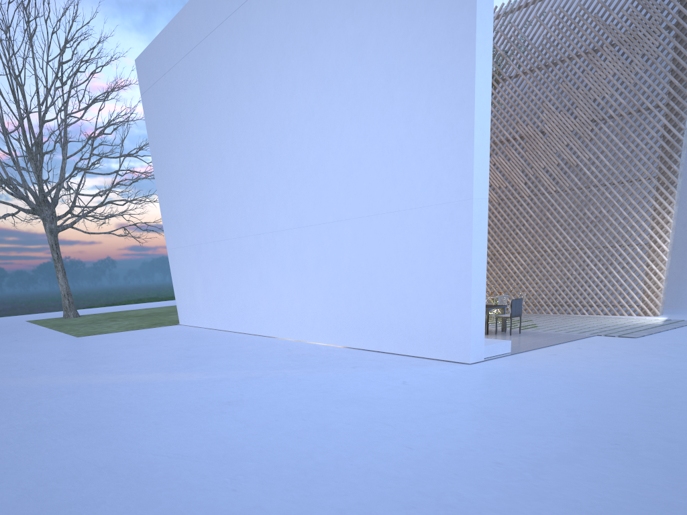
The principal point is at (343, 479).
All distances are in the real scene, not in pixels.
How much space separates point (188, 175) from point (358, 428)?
7.54 m

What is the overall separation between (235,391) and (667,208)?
614cm

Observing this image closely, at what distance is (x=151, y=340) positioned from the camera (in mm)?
8697

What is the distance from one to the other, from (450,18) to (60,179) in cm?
1294

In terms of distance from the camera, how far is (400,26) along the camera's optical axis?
4759 mm

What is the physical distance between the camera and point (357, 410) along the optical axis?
387 centimetres

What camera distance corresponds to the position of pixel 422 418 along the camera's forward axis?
3560 millimetres

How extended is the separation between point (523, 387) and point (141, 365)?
437cm

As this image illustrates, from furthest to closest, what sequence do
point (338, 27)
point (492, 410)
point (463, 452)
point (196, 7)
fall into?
point (196, 7) → point (338, 27) → point (492, 410) → point (463, 452)

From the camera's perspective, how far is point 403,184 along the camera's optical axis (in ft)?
17.1

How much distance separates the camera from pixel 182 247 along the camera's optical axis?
985 centimetres

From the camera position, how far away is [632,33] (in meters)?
6.68

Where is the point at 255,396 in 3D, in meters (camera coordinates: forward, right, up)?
(4.49, -0.72, 0.67)

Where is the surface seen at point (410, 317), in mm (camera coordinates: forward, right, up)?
(5611, 685, 1646)

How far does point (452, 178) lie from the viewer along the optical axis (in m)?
4.74

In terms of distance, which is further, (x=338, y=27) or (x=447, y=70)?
(x=338, y=27)

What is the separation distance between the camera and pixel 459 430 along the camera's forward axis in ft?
10.8

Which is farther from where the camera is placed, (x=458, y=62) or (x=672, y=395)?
(x=458, y=62)

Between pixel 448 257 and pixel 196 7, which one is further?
pixel 196 7

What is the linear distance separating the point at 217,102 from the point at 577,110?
191 inches

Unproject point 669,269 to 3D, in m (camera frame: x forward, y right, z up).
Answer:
(7.30, 4.31, 2.78)

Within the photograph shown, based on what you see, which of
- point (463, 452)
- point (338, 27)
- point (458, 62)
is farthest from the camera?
point (338, 27)

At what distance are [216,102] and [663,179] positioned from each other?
5950 millimetres
